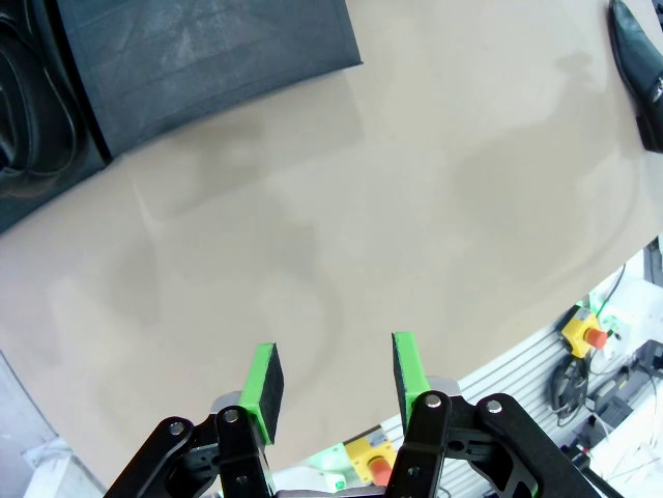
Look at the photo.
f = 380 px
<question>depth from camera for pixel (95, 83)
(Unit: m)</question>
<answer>Approximately 0.22 metres</answer>
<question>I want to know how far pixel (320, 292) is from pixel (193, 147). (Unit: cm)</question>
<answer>Approximately 19 centimetres</answer>
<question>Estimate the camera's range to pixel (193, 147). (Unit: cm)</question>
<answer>Approximately 32 centimetres</answer>
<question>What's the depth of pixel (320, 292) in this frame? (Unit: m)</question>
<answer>Approximately 0.38 metres</answer>
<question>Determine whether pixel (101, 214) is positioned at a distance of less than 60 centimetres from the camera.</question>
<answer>Yes</answer>
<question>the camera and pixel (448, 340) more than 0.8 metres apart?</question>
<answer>No</answer>
